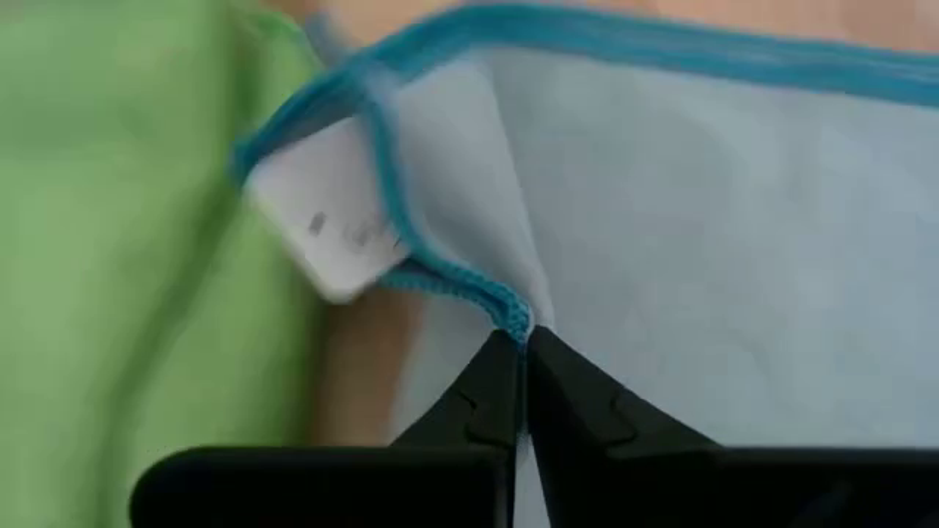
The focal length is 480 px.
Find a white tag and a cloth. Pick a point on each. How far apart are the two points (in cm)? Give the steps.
White tag: pixel (311, 184), depth ≈ 11.7 cm
Cloth: pixel (162, 305), depth ≈ 12.8 cm
Difference across the image ≈ 5.4 cm
Depth difference = 12.8 - 11.7 = 1.1 cm
Distance = sqrt(difference across the image^2 + depth difference^2) = sqrt(5.4^2 + 1.1^2) = 5.5 cm
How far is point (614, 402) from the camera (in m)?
0.070
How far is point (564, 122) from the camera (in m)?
0.139
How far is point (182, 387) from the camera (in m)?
0.125
